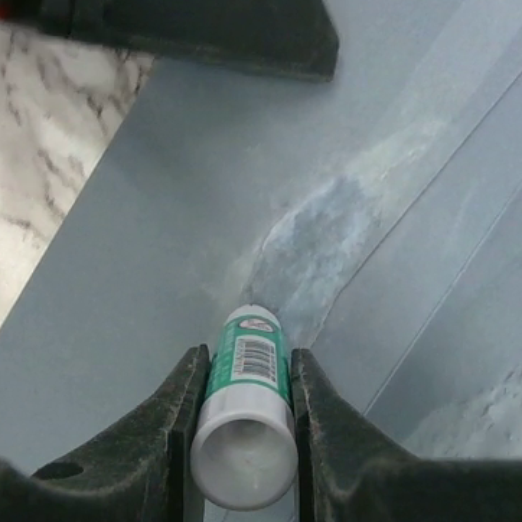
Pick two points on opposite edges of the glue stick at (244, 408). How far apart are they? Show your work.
True span ≈ 1.7 cm
Endpoints: (201, 408), (290, 408)
Span in the image = 290 - 201 = 89 px
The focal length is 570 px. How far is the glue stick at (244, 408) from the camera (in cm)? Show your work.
Distance from the camera = focal length · true span / span in the image = 570 · 1.7 / 89 = 10.9 cm
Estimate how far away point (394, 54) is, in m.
0.16
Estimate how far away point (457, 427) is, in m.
0.17
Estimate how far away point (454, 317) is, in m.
0.17
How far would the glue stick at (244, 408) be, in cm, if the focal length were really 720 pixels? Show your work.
Distance from the camera = focal length · true span / span in the image = 720 · 1.7 / 89 = 13.8 cm
